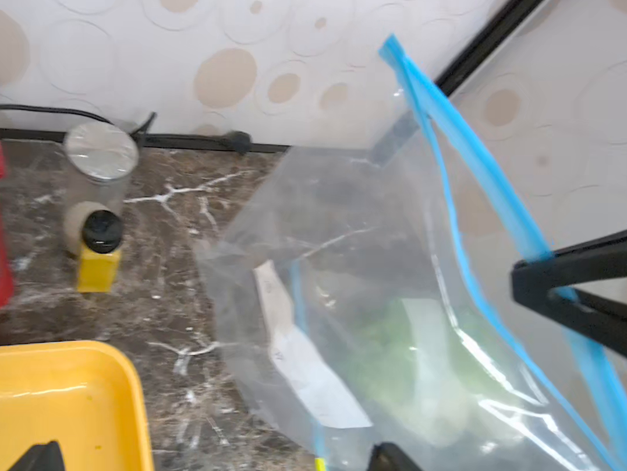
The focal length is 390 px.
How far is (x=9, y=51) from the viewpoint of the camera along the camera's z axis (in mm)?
412

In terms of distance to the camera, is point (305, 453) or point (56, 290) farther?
point (305, 453)

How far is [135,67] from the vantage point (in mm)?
519

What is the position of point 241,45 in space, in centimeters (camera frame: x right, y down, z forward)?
(-11.0, -26.3, 57.6)

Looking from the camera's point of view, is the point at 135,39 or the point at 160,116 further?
the point at 160,116

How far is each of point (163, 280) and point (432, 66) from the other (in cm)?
62.3

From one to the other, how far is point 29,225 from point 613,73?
821 millimetres

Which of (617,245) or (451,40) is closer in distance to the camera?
(617,245)

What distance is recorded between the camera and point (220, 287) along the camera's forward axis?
0.519 metres

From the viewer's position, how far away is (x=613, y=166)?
685mm

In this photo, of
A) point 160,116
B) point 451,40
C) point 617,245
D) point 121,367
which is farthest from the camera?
point 451,40

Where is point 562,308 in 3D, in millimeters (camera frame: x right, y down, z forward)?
(104, 30, 206)

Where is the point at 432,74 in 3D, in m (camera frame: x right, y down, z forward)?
(0.210, -0.283, 0.829)

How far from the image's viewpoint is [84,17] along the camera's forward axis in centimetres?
43.1

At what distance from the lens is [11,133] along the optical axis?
0.462 meters

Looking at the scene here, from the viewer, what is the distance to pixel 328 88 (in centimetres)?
73.3

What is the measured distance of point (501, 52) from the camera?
789mm

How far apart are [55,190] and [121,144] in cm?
17.7

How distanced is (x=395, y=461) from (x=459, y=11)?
76.9 cm

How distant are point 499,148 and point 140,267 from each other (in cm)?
64.9

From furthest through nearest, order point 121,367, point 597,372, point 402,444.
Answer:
point 402,444
point 121,367
point 597,372

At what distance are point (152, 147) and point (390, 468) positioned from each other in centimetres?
59.4

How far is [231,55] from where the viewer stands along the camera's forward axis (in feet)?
1.912
